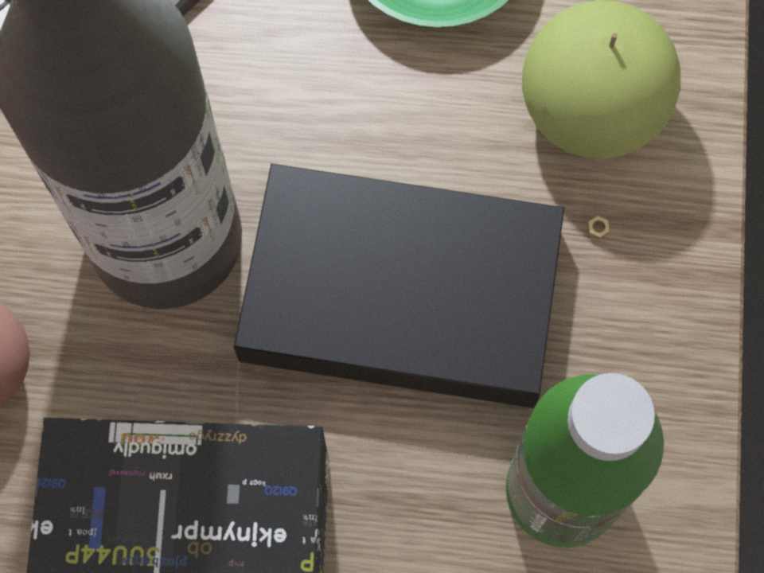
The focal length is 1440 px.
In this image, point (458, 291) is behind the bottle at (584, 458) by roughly 0.13 metres.
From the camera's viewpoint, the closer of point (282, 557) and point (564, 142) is point (282, 557).
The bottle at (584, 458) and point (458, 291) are 0.15 metres apart.
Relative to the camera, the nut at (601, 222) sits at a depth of 0.71 metres.
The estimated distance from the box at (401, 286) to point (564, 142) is 0.11 metres.
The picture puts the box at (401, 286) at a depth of 0.68 metres.
